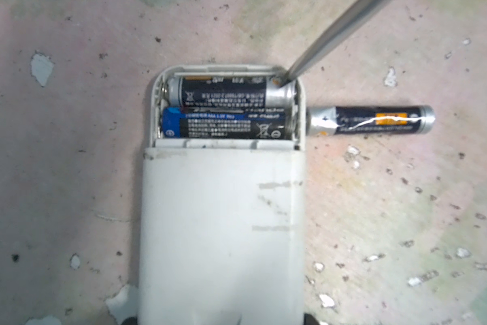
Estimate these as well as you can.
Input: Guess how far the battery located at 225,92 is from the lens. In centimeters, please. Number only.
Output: 9.2
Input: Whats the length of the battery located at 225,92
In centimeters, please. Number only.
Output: 4.4
